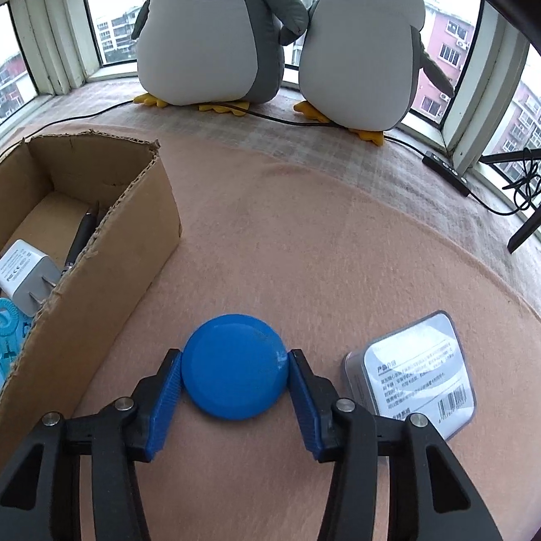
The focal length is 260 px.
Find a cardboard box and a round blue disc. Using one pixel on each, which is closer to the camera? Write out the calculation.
Cardboard box: at (37, 192), depth ~ 16.9 cm
Round blue disc: at (233, 361), depth ~ 10.6 cm
Comparison: 10.6 < 16.9
Answer: round blue disc
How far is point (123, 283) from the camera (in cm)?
10.9
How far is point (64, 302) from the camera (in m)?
0.073
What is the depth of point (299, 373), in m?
0.095
